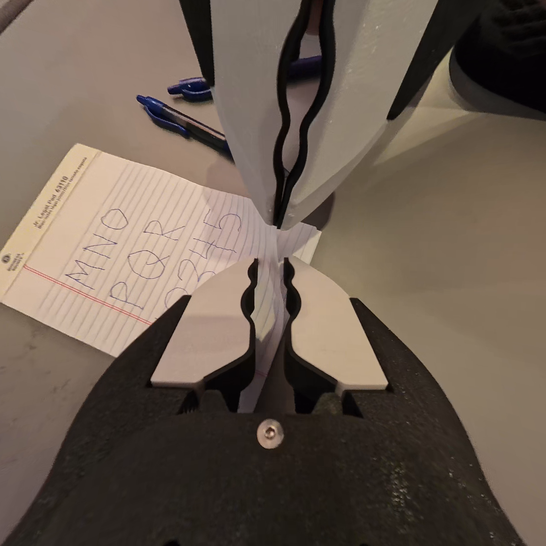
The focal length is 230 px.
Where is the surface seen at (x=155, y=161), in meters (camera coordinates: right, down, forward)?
(-0.092, -0.088, 0.179)

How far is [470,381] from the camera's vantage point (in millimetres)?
138

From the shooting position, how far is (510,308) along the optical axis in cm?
14.7

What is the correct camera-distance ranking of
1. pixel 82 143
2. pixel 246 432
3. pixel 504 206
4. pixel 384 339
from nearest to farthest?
pixel 246 432 < pixel 384 339 < pixel 504 206 < pixel 82 143

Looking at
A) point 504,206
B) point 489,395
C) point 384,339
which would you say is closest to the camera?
point 384,339

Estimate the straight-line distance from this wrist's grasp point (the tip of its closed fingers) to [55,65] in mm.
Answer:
270

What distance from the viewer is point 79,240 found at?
0.543 ft

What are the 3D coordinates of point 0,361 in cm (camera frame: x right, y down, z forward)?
(-17.7, 5.8, 14.9)

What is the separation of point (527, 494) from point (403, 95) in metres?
0.21

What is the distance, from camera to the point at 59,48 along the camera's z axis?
0.688ft

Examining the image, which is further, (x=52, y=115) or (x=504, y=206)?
(x=52, y=115)

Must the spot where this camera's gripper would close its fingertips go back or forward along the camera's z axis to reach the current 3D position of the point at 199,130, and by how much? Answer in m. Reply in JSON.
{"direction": "forward", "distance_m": 0.031}

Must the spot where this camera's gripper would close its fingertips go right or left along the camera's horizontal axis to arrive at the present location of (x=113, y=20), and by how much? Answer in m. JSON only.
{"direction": "left", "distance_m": 0.149}

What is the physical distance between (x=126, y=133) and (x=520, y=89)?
309 millimetres

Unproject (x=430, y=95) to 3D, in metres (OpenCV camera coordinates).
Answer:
(0.127, -0.144, 0.186)

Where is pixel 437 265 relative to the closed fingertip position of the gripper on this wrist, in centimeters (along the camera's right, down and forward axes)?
(11.2, 0.3, 1.0)

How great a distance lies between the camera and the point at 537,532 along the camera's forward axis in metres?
0.12

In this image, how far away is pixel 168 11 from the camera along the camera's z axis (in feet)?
0.71

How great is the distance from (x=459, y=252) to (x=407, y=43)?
138 millimetres

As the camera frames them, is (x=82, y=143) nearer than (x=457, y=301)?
No

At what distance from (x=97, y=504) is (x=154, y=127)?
0.743ft

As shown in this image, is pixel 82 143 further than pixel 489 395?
Yes

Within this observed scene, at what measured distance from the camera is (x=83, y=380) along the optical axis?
0.475 feet

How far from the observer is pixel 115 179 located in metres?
0.18

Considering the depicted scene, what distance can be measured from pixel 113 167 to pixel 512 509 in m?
0.33

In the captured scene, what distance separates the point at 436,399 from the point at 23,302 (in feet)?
0.77

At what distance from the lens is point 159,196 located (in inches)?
6.76
